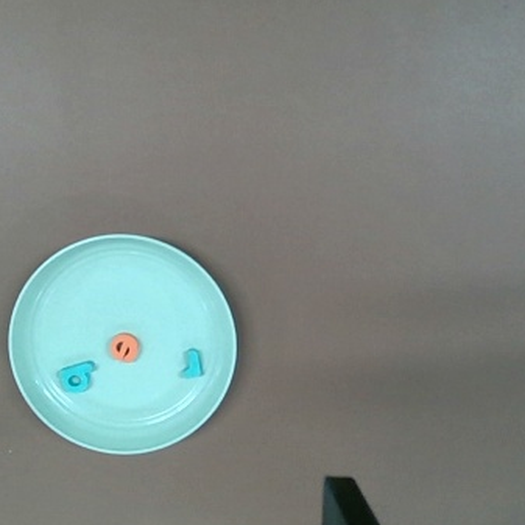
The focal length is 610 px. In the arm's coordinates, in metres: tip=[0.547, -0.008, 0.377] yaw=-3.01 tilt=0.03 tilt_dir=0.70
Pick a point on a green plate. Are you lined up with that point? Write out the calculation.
Green plate: at (140, 421)
Where the gripper would land: (186, 282)
Error right in the picture ≈ -0.043 m
Error up in the picture ≈ -0.128 m
Picture right, in the arm's axes = (cos(yaw), sin(yaw)) = (cos(-3.01), sin(-3.01)) = (-0.991, -0.131)
Picture up, in the arm's axes = (-sin(yaw), cos(yaw)) = (0.131, -0.991)
Move = error right · picture right + error up · picture up = -0.043 · (-0.991, -0.131) + (-0.128) · (0.131, -0.991) = (0.026, 0.132) m
Target = tip + move = (0.547, -0.008) + (0.026, 0.132) = (0.573, 0.124) m
Distance to move = √(0.026² + 0.132²) = 0.135 m
Lined up (within 0.02 m)? 0.135 ≥ 0.02, so no
